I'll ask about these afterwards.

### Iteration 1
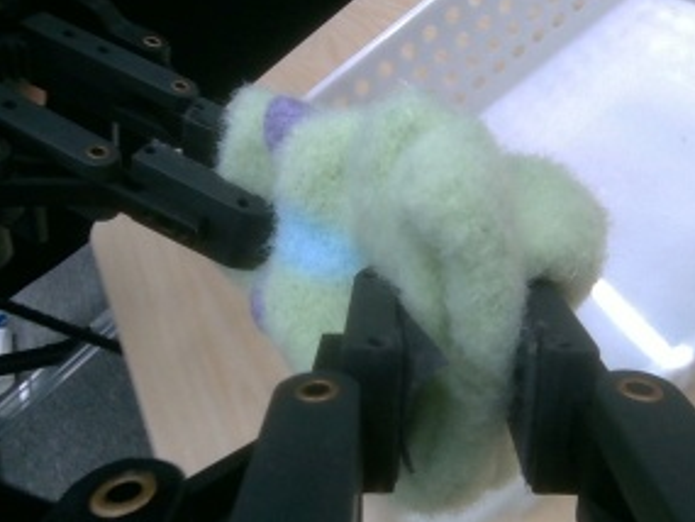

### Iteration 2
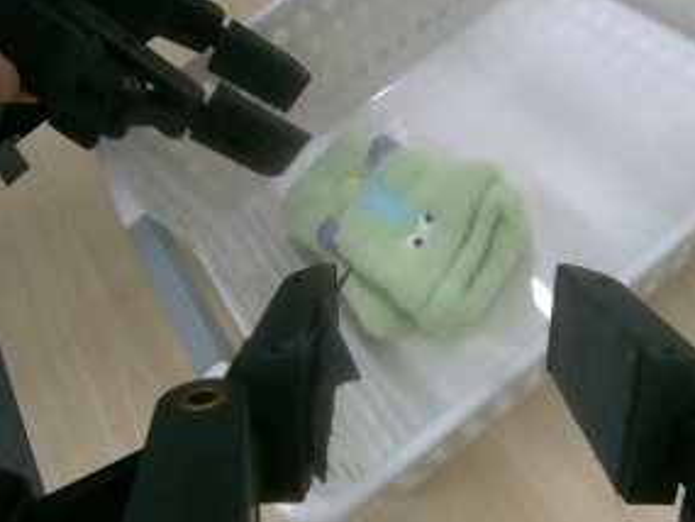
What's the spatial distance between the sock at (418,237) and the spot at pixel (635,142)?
4.9 inches.
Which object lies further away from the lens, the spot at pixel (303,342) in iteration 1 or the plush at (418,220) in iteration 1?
The spot at pixel (303,342) in iteration 1.
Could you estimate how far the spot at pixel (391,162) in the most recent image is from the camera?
9.2 inches.
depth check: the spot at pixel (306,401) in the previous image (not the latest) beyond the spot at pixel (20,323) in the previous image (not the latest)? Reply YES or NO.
NO.
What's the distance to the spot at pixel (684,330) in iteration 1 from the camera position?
8.4 inches.
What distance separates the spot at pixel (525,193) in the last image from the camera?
10.2 inches.
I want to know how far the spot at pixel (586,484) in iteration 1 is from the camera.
2.7 inches.
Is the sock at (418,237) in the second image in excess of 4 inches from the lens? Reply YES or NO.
YES.
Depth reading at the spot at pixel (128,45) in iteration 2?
7.1 inches.
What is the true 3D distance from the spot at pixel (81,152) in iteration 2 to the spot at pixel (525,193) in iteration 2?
12.1 inches.
